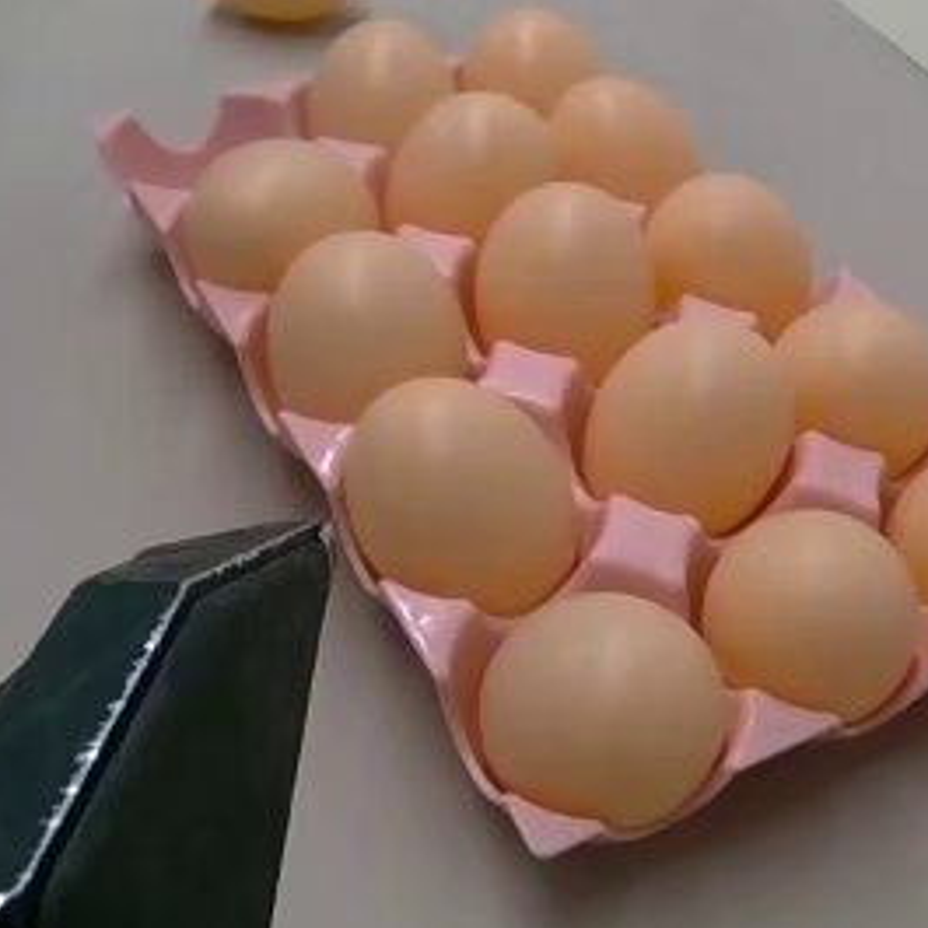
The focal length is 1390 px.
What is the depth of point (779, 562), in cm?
24.3
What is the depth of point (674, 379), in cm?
26.6
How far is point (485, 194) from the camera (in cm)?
31.5
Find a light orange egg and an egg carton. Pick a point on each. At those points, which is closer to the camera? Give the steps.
Light orange egg: pixel (625, 141), depth ≈ 34.1 cm
Egg carton: pixel (639, 551), depth ≈ 25.0 cm
Compare the depths: 25.0 < 34.1
Closer to the camera: egg carton
